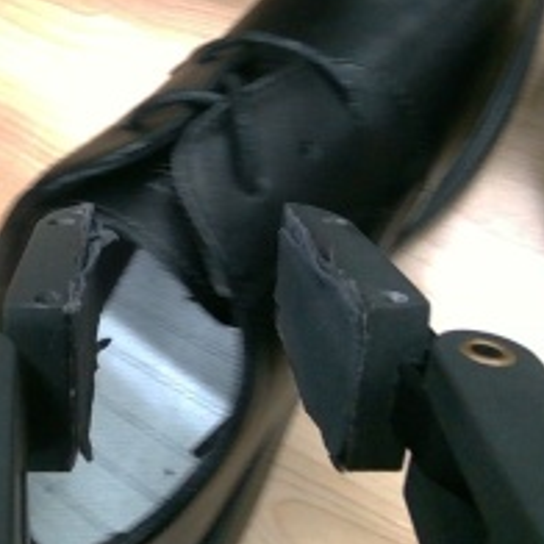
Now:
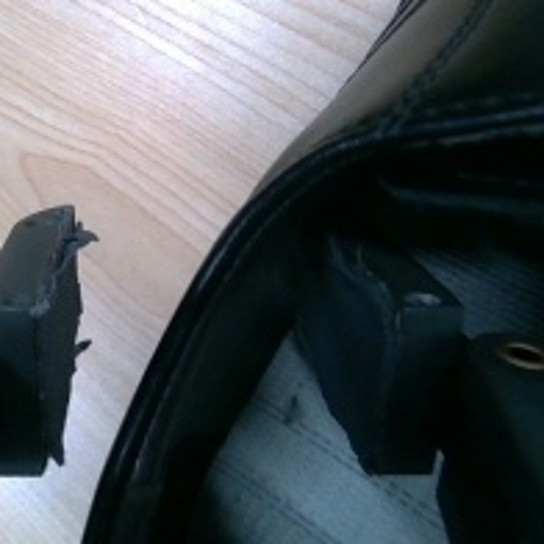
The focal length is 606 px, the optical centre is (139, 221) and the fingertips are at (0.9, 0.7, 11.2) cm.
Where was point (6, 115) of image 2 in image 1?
out of view
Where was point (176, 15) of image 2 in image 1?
[56, 150]
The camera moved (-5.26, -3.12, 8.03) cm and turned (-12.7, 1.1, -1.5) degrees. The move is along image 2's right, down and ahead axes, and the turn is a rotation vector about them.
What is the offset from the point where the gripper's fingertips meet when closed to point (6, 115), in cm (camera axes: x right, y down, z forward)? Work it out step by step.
Same point in image 1: out of view, so can't triangulate
Depth by eye ~ 19.7 cm
Right of the camera = (x - centre x) * depth / focal length = (6 - 139) * 19.7 / 606 = -4.3 cm
Down from the camera = (y - centre y) * depth / focal length = (115 - 221) * 19.7 / 606 = -3.4 cm
Offset = (right, down, depth) - fingertips = (-4.3, -3.4, 19.7) - (0.9, 0.7, 11.2) = (-5.2, -4.1, 8.5) cm
Is that point where the fingertips would close? no
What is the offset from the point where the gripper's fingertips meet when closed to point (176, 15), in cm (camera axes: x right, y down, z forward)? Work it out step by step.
Same point in image 1: (56, 150)
Lens distortion: small
With the camera's turn undone = (56, 150) rotated by (12.7, -1.1, 1.5) degrees = (43, 5)
Parallax in x = 43 - 176 = -133 px
Pixels from centre = 43 - 139 = -96 px
Depth = (focal length * move right - pixels from centre * move ahead) / parallax = (606 * (-5.26) - (-96) * 8.03) / (-133) = (-3187.56 - (-770.88)) / (-133) = -2416.68 / (-133) = 18.2 cm
Right of the camera = (x - centre x) * depth / focal length = (176 - 139) * 18.2 / 606 = 1.1 cm
Down from the camera = (y - centre y) * depth / focal length = (15 - 221) * 18.2 / 606 = -6.2 cm
Offset = (right, down, depth) - fingertips = (1.1, -6.2, 18.2) - (0.9, 0.7, 11.2) = (0.2, -6.9, 7.0) cm
Is that point where the fingertips would close? no
